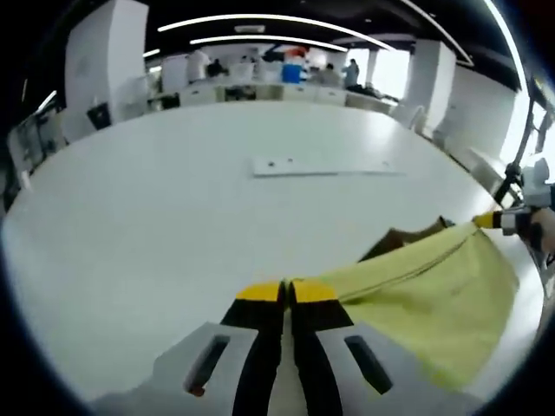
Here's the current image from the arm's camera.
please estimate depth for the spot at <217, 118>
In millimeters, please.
The depth is 474 mm.
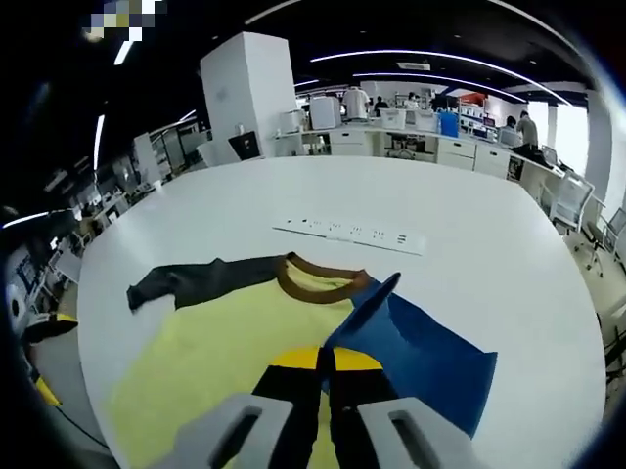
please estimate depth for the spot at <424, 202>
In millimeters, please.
The depth is 446 mm.
